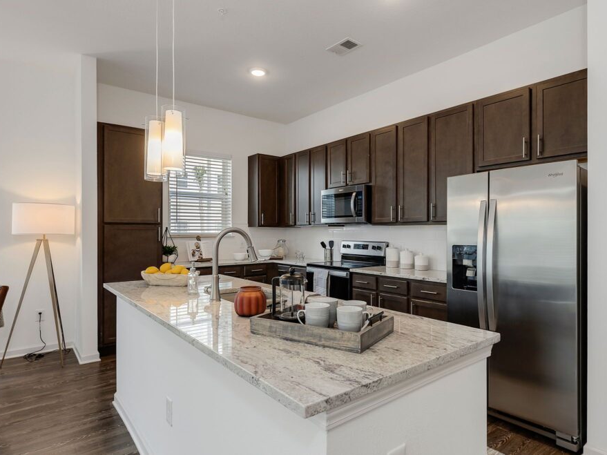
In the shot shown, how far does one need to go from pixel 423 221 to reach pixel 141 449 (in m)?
2.83

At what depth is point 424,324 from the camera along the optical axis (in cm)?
158

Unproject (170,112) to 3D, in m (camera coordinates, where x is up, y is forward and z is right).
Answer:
(0.64, 2.11, -0.74)

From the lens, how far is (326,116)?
525cm

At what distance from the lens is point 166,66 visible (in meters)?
3.93

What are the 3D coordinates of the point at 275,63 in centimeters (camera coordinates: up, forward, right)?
(165, 385, -29)

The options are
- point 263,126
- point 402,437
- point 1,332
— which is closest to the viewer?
point 402,437

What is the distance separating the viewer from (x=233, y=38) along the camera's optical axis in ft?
10.9

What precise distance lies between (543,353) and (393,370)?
6.01ft

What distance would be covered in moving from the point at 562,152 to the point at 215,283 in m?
2.44

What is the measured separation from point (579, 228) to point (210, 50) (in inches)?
128

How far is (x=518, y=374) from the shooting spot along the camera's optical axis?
2.49 meters

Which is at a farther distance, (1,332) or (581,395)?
(1,332)

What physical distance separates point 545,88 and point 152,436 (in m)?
3.38

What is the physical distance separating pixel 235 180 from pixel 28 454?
3.89 meters

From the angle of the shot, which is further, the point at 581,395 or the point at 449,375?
the point at 581,395

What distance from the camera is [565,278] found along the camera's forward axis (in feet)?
7.39

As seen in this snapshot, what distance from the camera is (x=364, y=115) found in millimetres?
4686

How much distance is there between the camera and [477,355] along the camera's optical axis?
1.40m

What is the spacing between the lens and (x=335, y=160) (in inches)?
179

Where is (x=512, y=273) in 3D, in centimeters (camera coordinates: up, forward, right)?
(-30, 249, 136)

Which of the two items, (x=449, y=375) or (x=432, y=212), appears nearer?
(x=449, y=375)

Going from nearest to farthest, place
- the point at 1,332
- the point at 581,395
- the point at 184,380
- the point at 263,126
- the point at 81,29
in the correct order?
the point at 184,380
the point at 581,395
the point at 81,29
the point at 1,332
the point at 263,126
